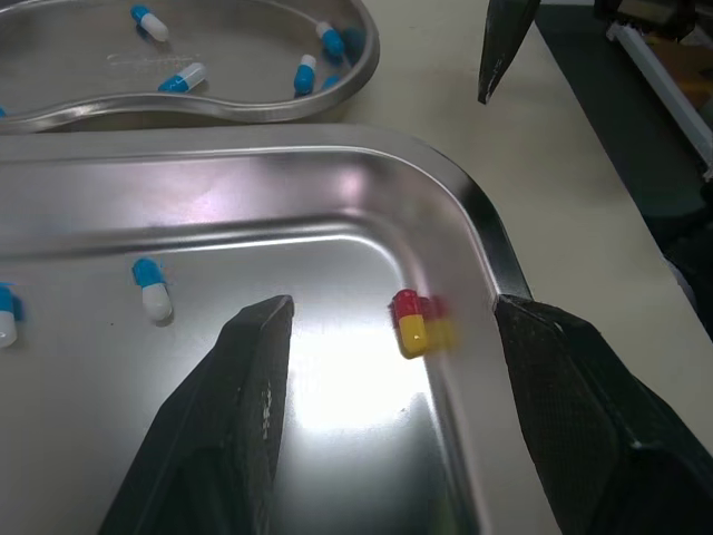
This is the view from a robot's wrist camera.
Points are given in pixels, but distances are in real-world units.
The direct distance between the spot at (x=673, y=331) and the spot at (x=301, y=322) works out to 0.125m.
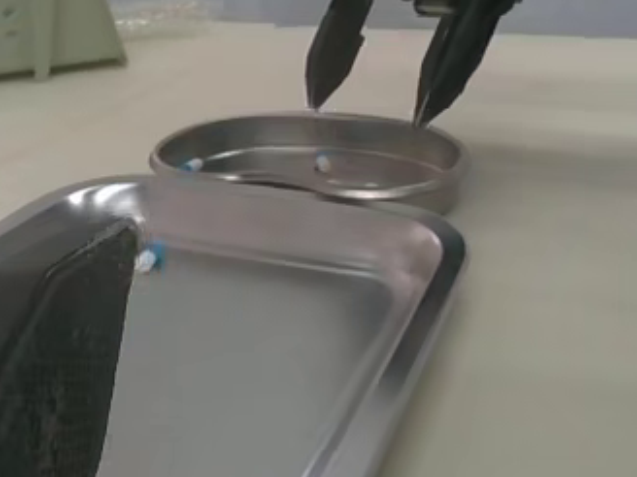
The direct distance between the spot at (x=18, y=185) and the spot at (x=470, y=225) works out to 0.255m.
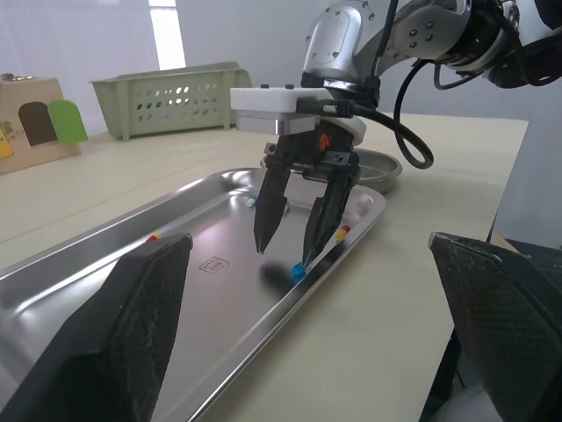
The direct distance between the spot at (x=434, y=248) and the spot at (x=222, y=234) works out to 0.239m.
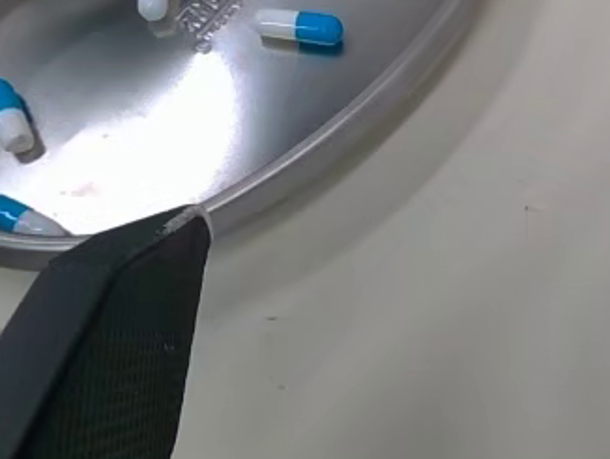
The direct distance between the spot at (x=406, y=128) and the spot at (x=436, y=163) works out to 0.012m.
